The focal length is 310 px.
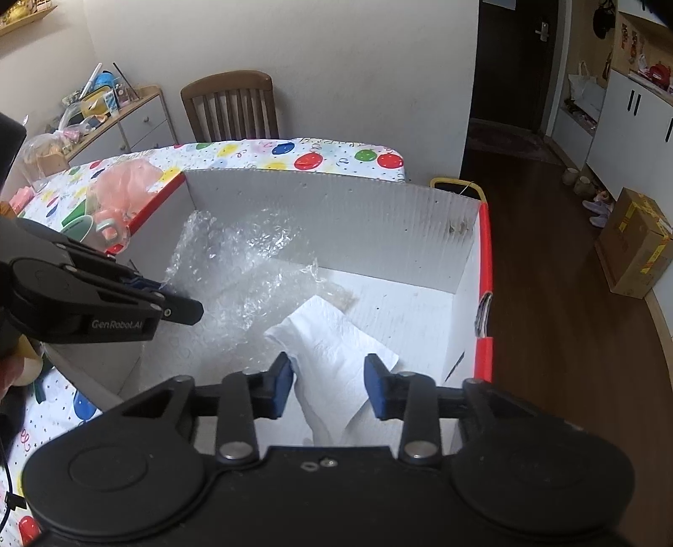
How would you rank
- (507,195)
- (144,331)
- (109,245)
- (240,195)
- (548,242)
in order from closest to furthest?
1. (144,331)
2. (240,195)
3. (109,245)
4. (548,242)
5. (507,195)

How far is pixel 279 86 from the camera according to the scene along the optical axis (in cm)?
102.2

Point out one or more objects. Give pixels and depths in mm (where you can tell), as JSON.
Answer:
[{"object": "cardboard carton", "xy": [635, 240]}, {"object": "white paper towel", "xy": [332, 349], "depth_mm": 233}, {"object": "wooden chair", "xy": [231, 105], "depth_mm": 1090}]

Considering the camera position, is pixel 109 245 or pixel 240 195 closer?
pixel 240 195

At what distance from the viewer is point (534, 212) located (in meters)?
1.494

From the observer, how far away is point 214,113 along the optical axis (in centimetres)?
112.4

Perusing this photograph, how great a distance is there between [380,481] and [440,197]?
0.682 ft

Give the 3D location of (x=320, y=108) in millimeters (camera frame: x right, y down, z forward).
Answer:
(-40, -696, 1080)

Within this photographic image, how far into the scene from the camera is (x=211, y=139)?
3.960 ft

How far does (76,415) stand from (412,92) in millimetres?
1262

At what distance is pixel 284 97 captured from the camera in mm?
1060

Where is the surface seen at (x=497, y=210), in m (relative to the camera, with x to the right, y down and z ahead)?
(0.913, -0.421, 1.503)

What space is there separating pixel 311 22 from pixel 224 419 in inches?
47.58

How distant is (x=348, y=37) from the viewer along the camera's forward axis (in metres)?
0.838

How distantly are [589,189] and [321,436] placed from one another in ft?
7.735

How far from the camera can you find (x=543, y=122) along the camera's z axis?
2.030 m

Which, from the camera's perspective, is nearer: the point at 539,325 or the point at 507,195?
the point at 539,325

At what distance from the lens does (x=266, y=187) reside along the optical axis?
262 millimetres
